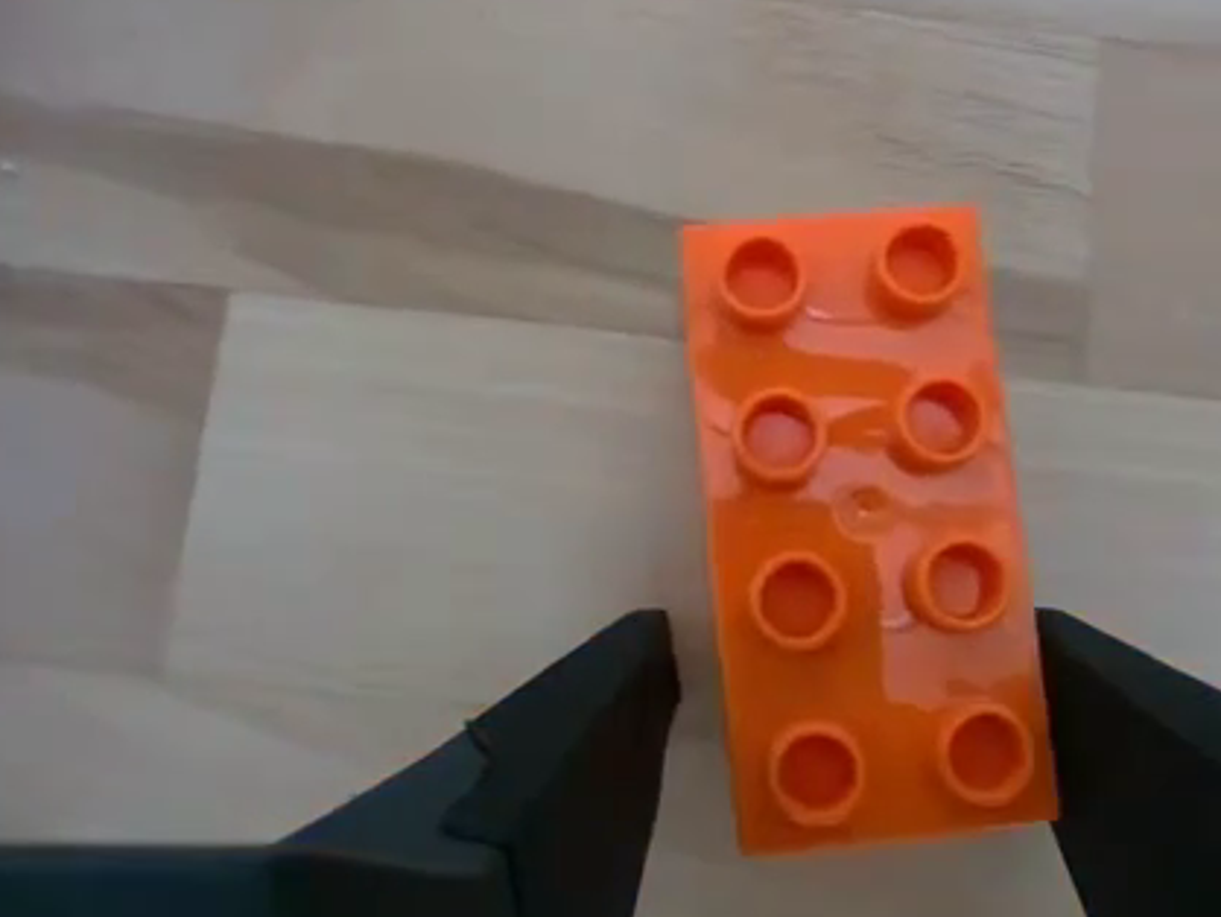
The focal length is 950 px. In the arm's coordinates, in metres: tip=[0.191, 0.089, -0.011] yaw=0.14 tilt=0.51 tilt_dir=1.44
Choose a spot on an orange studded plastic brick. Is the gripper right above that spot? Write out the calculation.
Orange studded plastic brick: at (871, 524)
Where the gripper would land: (826, 655)
Gap right in the image ≈ 0.000 m
Gap up in the image ≈ 0.013 m
Image right, in the arm's axes = (cos(yaw), sin(yaw)) = (cos(0.14), sin(0.14)) = (0.990, 0.140)
Image up, in the arm's axes = (-sin(yaw), cos(yaw)) = (-0.140, 0.990)
Move = gap right * image right + gap up * image up = 0.000 * (0.990, 0.140) + 0.013 * (-0.140, 0.990) = (-0.002, 0.013) m
Target = tip + move = (0.191, 0.089) + (-0.002, 0.013) = (0.189, 0.102) m
Length of the move = sqrt((-0.002)^2 + 0.013^2) = 0.013 m
Lined up (within 0.02 m)? 0.013 < 0.02, so yes
